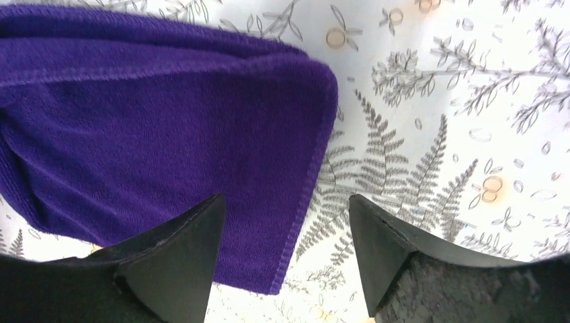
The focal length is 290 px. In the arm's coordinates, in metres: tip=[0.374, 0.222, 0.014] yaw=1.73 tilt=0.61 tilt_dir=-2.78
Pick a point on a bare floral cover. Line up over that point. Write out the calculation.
Bare floral cover: at (437, 101)
Spot straight below the gripper: (287, 193)
Error right in the image ≈ 0.071 m
Error up in the image ≈ 0.049 m
Image right, in the arm's axes = (cos(yaw), sin(yaw)) = (cos(1.73), sin(1.73)) = (-0.159, 0.987)
Image up, in the arm's axes = (-sin(yaw), cos(yaw)) = (-0.987, -0.159)
Move = error right * image right + error up * image up = 0.071 * (-0.159, 0.987) + 0.049 * (-0.987, -0.159) = (-0.060, 0.062) m
New position = tip + move = (0.374, 0.222) + (-0.060, 0.062) = (0.314, 0.284) m
Distance to move = sqrt((-0.060)^2 + 0.062^2) = 0.086 m
Already lined up (within 0.02 m)? 0.086 >= 0.02, so no
